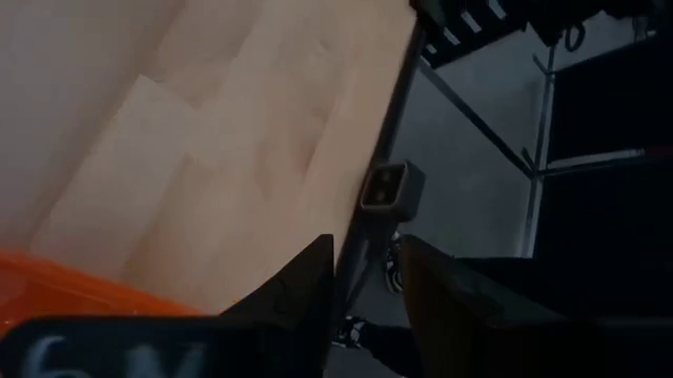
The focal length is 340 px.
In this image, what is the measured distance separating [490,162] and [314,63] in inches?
73.26

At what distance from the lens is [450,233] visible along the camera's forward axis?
1.658m

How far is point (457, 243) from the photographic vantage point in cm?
168.3

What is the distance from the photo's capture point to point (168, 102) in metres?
0.231

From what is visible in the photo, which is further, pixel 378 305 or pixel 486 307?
pixel 378 305

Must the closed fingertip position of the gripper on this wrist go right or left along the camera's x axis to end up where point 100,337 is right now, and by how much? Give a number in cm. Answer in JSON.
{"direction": "left", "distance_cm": 3.4}

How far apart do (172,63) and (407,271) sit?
225mm

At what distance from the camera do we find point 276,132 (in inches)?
10.86

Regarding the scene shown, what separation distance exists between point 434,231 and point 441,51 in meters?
1.069

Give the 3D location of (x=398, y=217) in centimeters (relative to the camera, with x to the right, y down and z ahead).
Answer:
(4.8, 2.1, 27.8)

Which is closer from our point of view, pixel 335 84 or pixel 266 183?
pixel 266 183

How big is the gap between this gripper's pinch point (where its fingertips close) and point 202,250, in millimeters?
163

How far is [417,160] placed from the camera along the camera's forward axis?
157.5 centimetres

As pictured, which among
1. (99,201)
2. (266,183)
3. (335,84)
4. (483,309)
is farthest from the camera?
(335,84)

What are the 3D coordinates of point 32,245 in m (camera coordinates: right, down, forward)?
(-0.166, 0.029, 0.182)

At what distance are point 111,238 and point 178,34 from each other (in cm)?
14.6

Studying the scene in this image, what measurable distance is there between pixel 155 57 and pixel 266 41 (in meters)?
0.089

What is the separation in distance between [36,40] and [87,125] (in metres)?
0.052

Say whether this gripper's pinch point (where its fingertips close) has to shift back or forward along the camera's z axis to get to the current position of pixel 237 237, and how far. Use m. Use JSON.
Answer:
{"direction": "forward", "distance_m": 0.139}

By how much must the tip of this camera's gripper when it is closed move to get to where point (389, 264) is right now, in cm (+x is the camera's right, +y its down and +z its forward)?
(18.6, 25.8, 120.6)

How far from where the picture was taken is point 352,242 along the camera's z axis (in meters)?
0.308

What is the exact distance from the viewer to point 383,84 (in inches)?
13.97

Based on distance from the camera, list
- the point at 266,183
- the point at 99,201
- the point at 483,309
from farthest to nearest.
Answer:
1. the point at 266,183
2. the point at 99,201
3. the point at 483,309

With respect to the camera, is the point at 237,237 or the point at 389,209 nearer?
the point at 237,237

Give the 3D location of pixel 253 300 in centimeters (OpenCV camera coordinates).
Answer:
(-1.6, 2.0, 6.3)

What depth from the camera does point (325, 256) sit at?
8.6cm

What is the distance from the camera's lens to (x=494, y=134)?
6.595 ft
